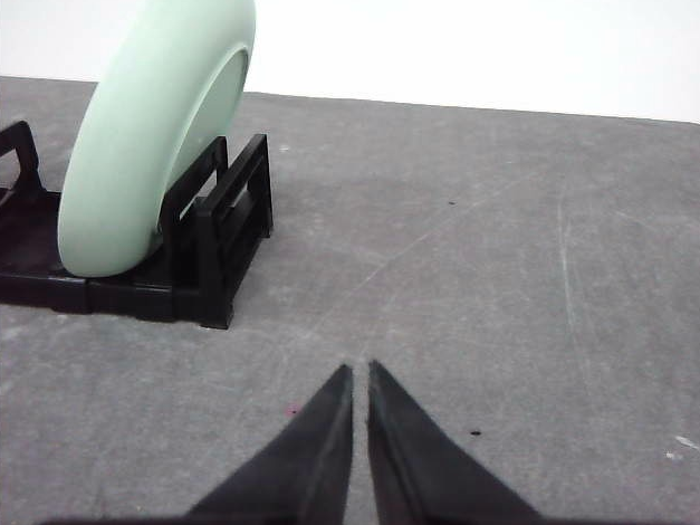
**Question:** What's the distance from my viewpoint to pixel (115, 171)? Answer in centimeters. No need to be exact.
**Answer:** About 22cm

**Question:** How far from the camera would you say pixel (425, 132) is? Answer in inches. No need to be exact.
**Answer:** About 23in

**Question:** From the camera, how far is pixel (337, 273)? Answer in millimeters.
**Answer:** About 353mm

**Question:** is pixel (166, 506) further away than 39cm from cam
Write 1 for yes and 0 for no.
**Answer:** 0

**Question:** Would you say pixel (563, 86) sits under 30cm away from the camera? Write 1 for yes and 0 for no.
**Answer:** 0

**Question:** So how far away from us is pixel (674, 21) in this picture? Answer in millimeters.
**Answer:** About 602mm

